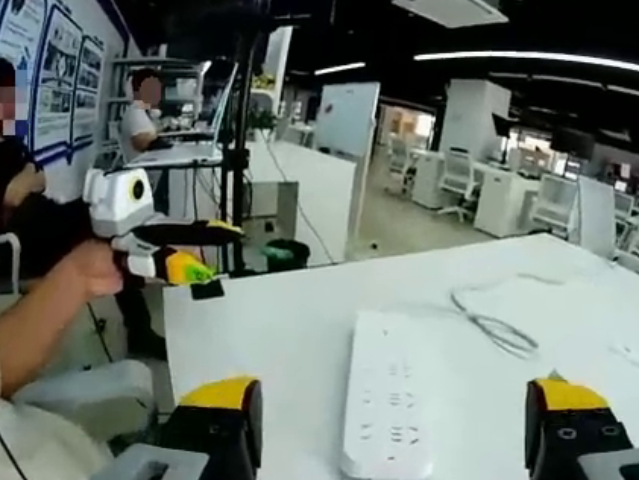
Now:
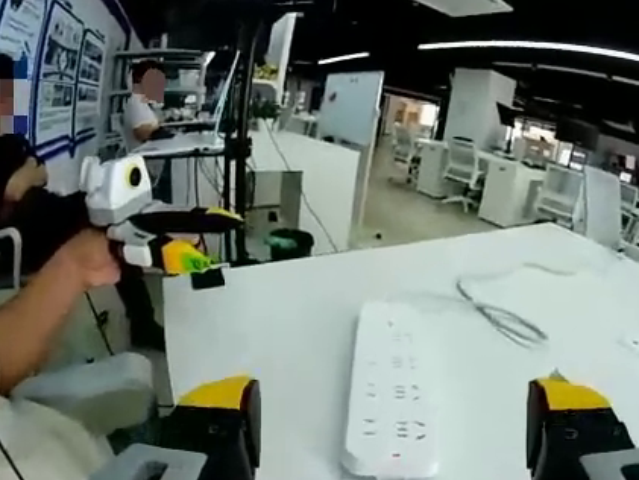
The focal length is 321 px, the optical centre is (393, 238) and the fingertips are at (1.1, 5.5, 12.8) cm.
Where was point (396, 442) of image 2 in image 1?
[391, 446]
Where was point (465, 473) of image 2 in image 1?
[459, 476]
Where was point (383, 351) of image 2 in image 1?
[378, 359]
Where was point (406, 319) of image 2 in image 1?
[400, 328]
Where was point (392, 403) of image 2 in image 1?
[387, 409]
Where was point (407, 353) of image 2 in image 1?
[402, 361]
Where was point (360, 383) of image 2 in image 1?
[356, 390]
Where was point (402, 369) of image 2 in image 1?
[397, 377]
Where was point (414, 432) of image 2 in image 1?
[409, 437]
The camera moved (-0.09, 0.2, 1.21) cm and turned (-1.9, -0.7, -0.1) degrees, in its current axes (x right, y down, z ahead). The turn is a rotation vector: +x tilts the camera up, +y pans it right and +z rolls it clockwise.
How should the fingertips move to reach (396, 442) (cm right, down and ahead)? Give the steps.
Match in image 1: (391, 446)
Lens distortion: too large to triangulate
Depth ≈ 20.0 cm
Right of the camera ≈ 0.2 cm
Down from the camera ≈ 14.9 cm
Offset = (right, down, depth) − fingertips = (0.2, 14.9, 20.0) − (1.1, 5.5, 12.8) = (-0.9, 9.4, 7.2) cm
Between the fingers? no
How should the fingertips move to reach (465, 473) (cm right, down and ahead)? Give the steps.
Match in image 1: (459, 476)
Lens distortion: too large to triangulate
Depth ≈ 20.9 cm
Right of the camera ≈ 5.9 cm
Down from the camera ≈ 19.4 cm
Offset = (right, down, depth) − fingertips = (5.9, 19.4, 20.9) − (1.1, 5.5, 12.8) = (4.8, 13.9, 8.1) cm
Between the fingers? no
